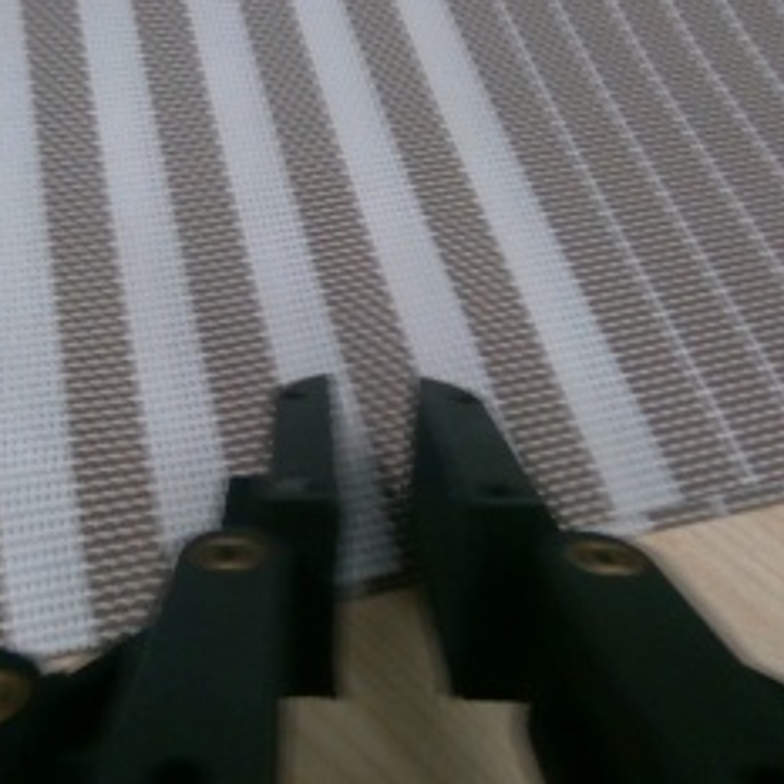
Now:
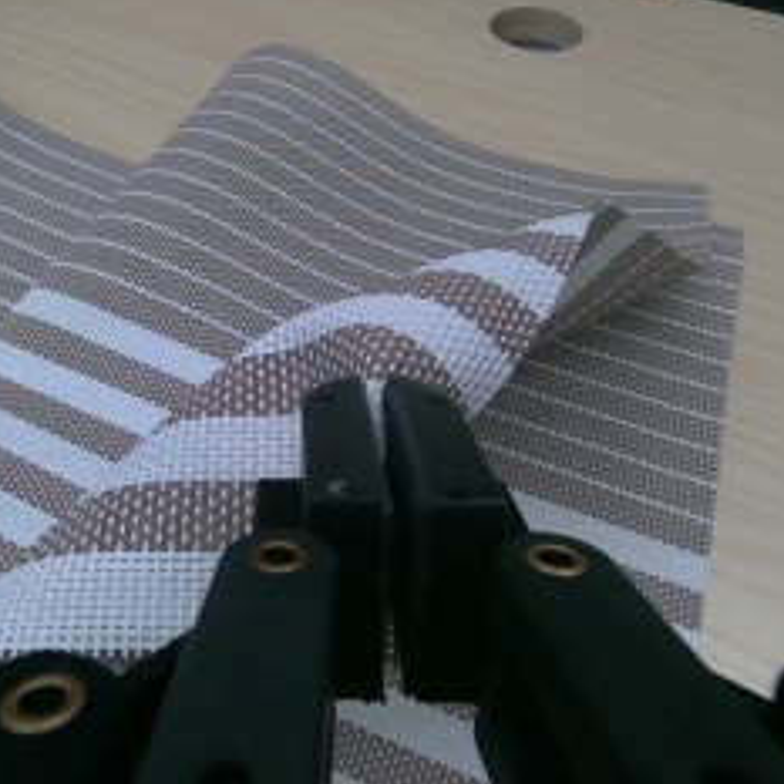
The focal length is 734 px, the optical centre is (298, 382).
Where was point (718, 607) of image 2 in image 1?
out of view
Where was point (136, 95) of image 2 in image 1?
out of view
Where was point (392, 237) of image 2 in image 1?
out of view
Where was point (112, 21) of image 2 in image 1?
out of view
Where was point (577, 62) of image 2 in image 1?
out of view
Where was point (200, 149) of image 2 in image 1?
out of view
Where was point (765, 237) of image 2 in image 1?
out of view
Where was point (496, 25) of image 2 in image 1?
out of view
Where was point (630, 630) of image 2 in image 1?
on the gripper
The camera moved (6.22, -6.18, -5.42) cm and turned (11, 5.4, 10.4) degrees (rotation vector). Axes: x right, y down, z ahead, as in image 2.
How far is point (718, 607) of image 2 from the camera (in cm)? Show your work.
Same point in image 1: out of view, so can't triangulate
Depth ≈ 19.3 cm
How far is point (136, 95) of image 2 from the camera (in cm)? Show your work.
Same point in image 1: out of view, so can't triangulate
Depth ≈ 35.1 cm
